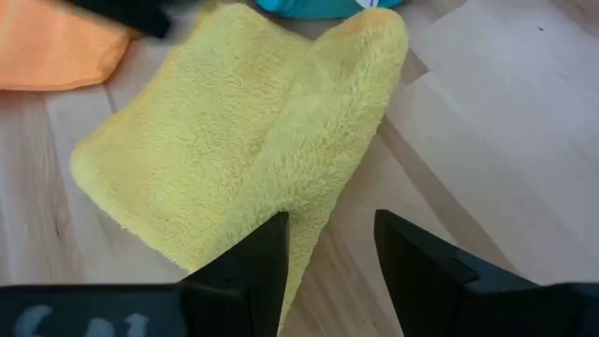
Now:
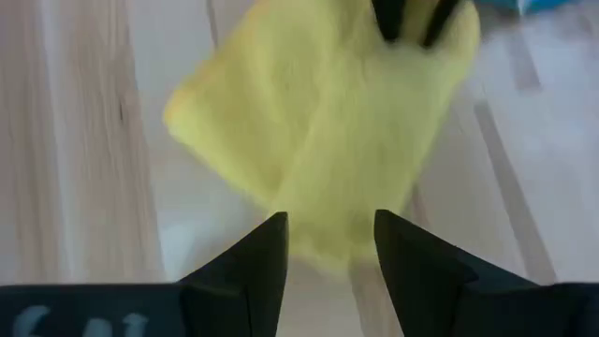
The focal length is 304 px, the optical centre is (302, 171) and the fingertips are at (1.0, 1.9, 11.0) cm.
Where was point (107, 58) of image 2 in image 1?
[43, 182]
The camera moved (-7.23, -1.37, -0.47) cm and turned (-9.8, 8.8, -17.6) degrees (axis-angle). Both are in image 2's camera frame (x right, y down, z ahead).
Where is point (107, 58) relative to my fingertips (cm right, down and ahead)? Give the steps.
Match in image 1: (43, 182)
Lens distortion: small
Corrected for the turn = (43, 182) rotated by (9.8, -8.8, 17.6) degrees = (-42, 24)
Parallax in x = -42 - 107 = -149 px
Pixels from centre = -42 - 302 = -344 px
Depth = (focal length * move right - pixels from centre * move ahead) / parallax = (304 * (-7.23) - (-344) * (-0.47)) / (-149) = (-2197.92 - 161.68) / (-149) = -2359.6 / (-149) = 15.8 cm
Right of the camera ~ -10.3 cm
Down from the camera ~ -6.0 cm
From the fingertips = (right, down, depth) - fingertips = (-10.3, -6.0, 15.8) - (1.0, 1.9, 11.0) = (-11.3, -7.9, 4.8) cm
Would the fingertips close on that exact spot? no
